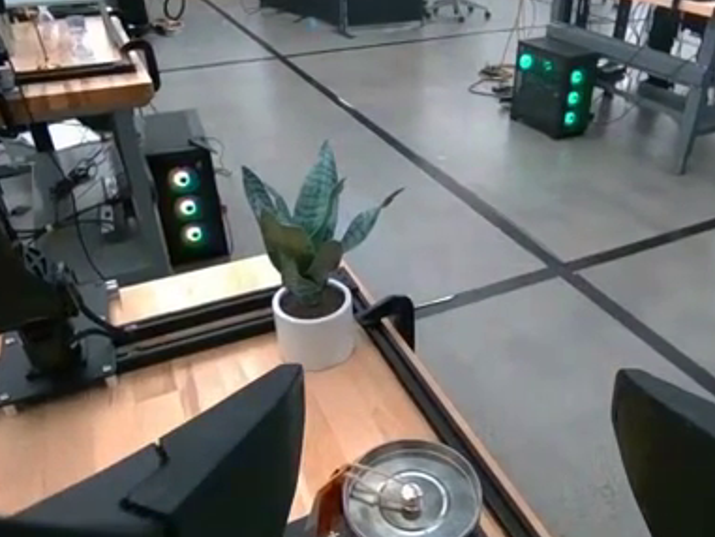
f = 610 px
| farther from camera (the spot at (509, 199) vs the spot at (321, 498)) | the spot at (509, 199) |
| the spot at (503, 47) camera range | 5.2 metres |
| the spot at (380, 138) vs the spot at (515, 308) nearer | the spot at (515, 308) |
